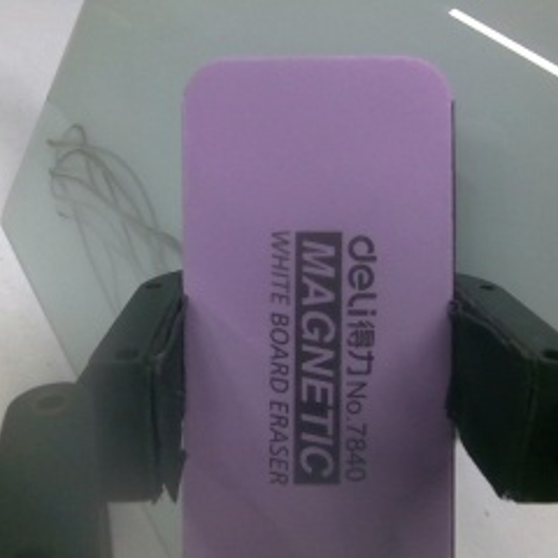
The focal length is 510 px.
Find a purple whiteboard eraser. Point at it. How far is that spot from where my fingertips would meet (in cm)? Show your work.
Where the fingertips would meet: at (308, 308), depth ≈ 11.2 cm
Purple whiteboard eraser: at (319, 205), depth ≈ 8.6 cm
Ahead = object depth − fingertip depth = 8.6 − 11.2 = -2.6 cm
Right of the fingertips ≈ 0.0 cm
Down from the fingertips ≈ -1.9 cm
Distance = √(ahead² + right² + down²) = √((-2.6)² + 0.0² + (-1.9)²) = 3.2 cm
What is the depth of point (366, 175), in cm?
8.5
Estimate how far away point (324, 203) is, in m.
0.086
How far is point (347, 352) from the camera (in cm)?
8.6
